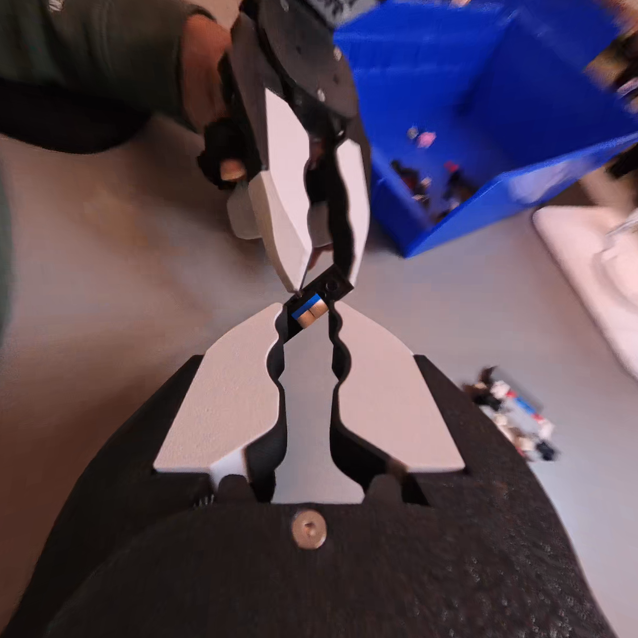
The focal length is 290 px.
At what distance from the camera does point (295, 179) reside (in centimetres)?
14.0

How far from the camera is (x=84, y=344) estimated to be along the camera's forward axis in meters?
0.174

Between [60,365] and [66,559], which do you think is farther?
[60,365]

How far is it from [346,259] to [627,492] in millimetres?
295

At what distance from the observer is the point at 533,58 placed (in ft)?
1.184

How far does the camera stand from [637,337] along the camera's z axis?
32.0 cm

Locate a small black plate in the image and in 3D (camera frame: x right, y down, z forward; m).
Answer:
(332,285), at (0.006, -0.016, 0.148)

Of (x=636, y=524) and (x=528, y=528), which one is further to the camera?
(x=636, y=524)

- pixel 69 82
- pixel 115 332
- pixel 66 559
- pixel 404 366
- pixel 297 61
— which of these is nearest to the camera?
pixel 66 559

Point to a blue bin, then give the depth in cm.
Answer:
(488, 127), 41.9 cm

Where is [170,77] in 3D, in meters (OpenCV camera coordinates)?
(-0.097, -0.156, 0.189)

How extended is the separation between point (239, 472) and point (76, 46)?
292mm

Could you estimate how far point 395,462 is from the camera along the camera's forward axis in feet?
0.210

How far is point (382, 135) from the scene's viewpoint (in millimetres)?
356

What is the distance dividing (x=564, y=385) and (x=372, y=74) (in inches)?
14.16

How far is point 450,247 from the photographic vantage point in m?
0.307

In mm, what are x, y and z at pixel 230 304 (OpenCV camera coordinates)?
(-66, -10, 212)

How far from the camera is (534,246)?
0.348m
